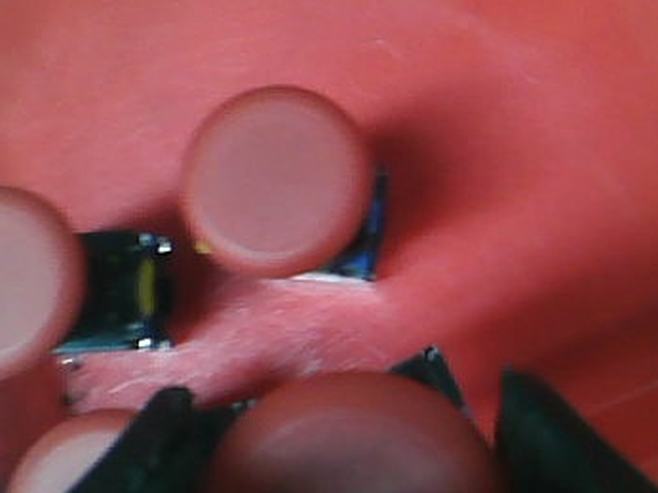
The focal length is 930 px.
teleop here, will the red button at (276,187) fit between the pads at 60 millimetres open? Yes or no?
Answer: Yes
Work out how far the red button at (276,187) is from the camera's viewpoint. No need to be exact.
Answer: 182 millimetres
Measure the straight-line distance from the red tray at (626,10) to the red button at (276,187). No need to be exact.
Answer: 130 millimetres
